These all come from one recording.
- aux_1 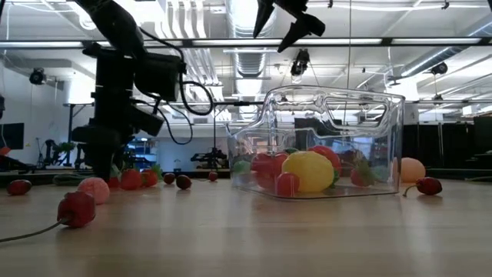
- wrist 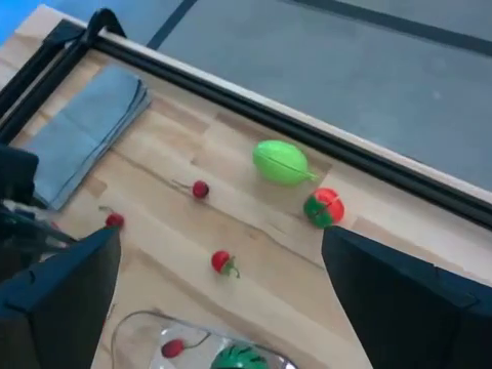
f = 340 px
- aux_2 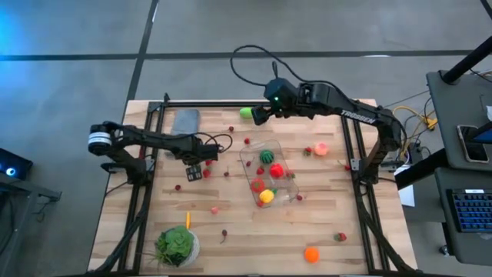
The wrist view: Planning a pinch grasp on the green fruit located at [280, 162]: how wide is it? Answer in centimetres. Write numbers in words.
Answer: five centimetres
